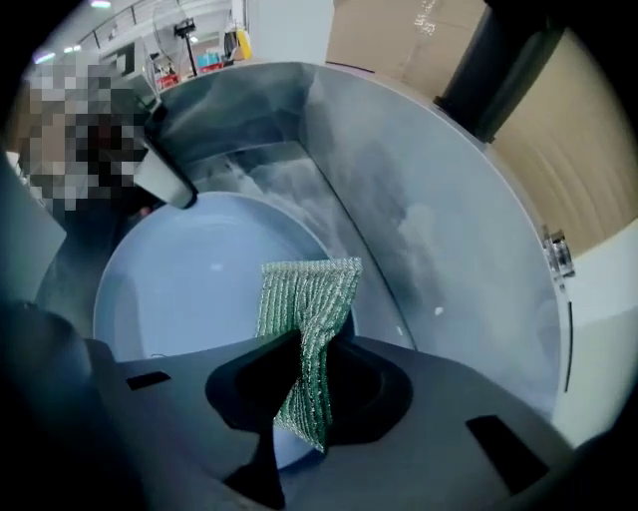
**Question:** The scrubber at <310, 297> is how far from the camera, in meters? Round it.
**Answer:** About 0.11m

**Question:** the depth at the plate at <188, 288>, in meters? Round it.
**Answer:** About 0.12m

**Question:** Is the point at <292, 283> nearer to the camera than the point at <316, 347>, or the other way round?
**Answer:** The point at <316, 347>

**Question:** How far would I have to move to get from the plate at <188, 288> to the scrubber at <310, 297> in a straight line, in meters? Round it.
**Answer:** About 0.13m

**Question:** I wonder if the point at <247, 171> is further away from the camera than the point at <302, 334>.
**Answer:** Yes

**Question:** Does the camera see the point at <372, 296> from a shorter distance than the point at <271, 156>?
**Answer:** Yes

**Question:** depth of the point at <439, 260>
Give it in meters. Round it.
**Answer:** About 0.08m

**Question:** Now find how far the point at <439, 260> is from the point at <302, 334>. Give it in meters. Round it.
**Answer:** About 0.10m

